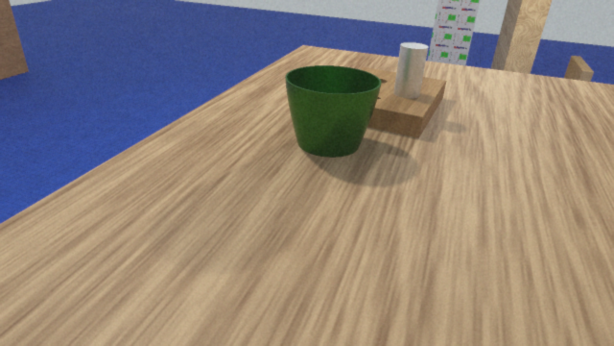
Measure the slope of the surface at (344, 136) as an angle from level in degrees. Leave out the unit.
76
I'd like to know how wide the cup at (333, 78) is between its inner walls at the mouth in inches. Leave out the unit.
2.6
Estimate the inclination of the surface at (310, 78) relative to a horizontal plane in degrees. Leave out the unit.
82
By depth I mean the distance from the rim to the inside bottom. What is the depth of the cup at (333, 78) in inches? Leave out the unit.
1.9
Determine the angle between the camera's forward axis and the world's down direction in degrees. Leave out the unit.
61
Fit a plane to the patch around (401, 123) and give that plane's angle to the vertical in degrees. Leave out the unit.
0
